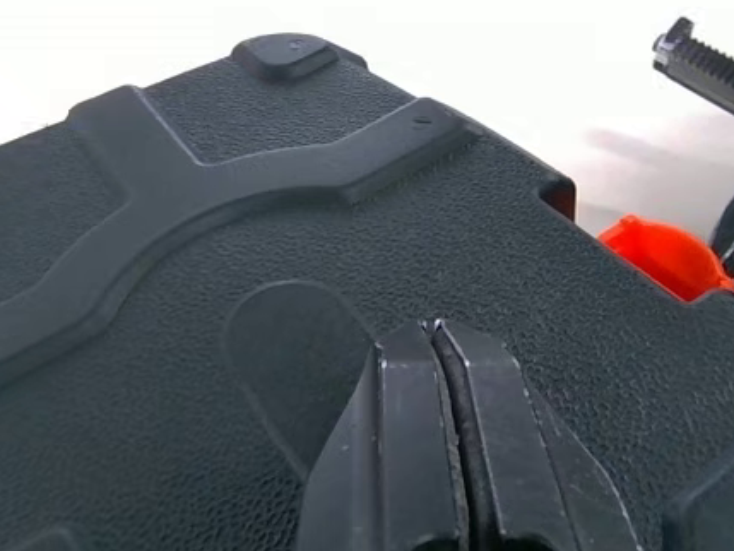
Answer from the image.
How far into the scene is the point at 447,190, counting from the camera?
=> 12.6 centimeters
Camera-to-point at 486,307 range?
=> 11.0 centimeters
Which is closer: the lid at pixel 136,240, the point at 195,442?
=> the point at 195,442
How far is the lid at pixel 136,240 from the point at 447,190?
=> 5.7 centimeters
Compute the depth of the point at 21,404 in camera coordinates.
=> 10.4 centimeters
I wonder if the point at 254,421 is further away from the camera than the point at 325,240. True or false?
=> false
Depth reading at the point at 209,331?
=> 10.9 centimeters
